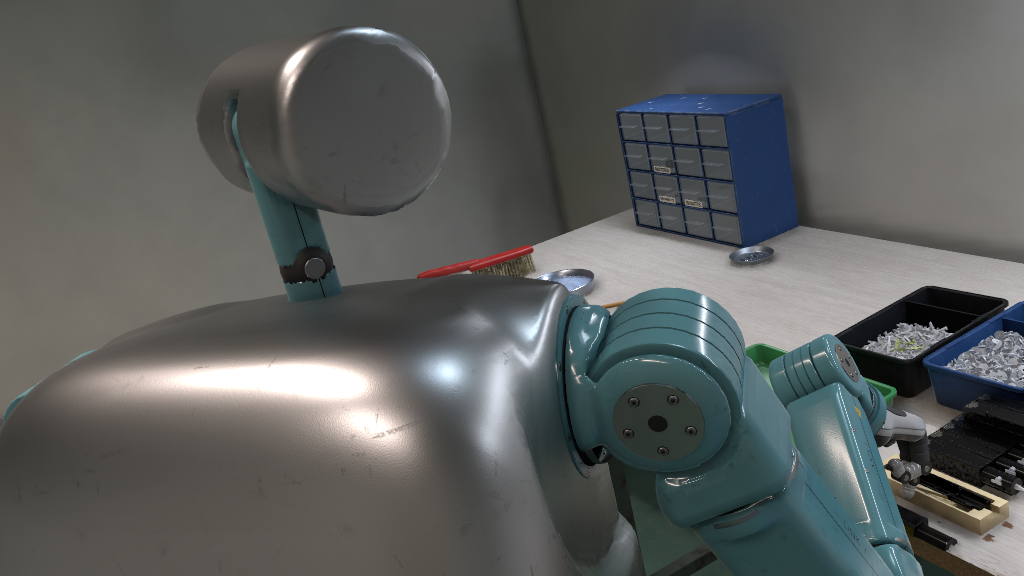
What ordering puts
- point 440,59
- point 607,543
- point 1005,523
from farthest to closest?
1. point 440,59
2. point 1005,523
3. point 607,543

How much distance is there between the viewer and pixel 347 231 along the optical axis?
2697mm

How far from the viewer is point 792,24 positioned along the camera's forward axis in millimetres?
1863

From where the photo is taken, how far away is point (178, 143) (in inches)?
95.53

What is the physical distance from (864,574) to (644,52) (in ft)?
6.300

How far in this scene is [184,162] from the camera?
8.014 feet

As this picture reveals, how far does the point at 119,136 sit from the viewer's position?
2355 millimetres

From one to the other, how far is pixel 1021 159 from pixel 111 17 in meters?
2.109

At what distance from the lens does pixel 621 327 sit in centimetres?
55.8

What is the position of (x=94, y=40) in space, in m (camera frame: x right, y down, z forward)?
(-1.072, -0.636, 2.286)

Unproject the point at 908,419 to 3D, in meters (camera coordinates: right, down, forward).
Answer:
(0.412, 0.137, 0.925)

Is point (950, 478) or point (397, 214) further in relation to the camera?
point (397, 214)

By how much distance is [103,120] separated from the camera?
7.645 feet

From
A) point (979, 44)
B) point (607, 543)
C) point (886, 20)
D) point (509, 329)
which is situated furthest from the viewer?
point (886, 20)

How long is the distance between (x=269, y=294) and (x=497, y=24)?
109.4 cm

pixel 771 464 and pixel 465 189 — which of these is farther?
pixel 465 189

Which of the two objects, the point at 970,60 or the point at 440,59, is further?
the point at 440,59

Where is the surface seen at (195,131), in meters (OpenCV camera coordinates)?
(-0.868, -0.429, 2.441)

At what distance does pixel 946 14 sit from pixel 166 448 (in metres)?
1.535

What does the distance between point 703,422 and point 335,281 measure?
0.895 feet

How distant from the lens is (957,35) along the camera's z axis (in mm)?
1549

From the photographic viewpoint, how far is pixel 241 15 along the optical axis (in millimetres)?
2441

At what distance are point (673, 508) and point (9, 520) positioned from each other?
1.315ft
